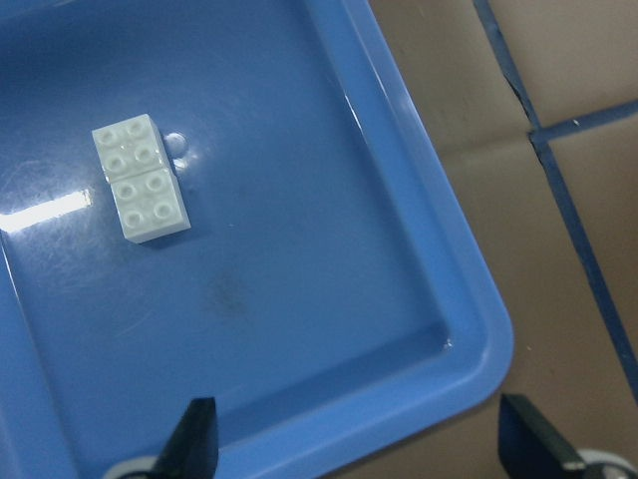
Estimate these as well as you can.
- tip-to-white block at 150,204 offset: 10 cm to the left, 7 cm up, 9 cm forward
